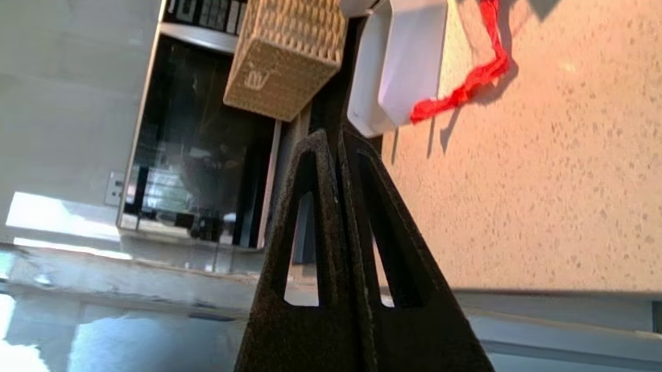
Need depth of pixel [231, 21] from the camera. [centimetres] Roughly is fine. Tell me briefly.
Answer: The camera is separated from pixel [231, 21] by 103 centimetres.
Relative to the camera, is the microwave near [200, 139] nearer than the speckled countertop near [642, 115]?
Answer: No.
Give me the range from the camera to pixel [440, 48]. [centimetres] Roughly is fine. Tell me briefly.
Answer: Pixel [440, 48] appears at a camera distance of 54 centimetres.
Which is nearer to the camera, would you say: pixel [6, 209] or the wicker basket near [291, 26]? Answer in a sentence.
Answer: Measured from the camera, the closer of pixel [6, 209] and the wicker basket near [291, 26] is the wicker basket near [291, 26].
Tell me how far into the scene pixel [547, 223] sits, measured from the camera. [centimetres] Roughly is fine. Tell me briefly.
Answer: Pixel [547, 223] sits 37 centimetres from the camera.
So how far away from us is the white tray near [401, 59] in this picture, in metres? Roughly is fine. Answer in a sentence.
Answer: The distance from the camera to the white tray near [401, 59] is 0.52 metres.
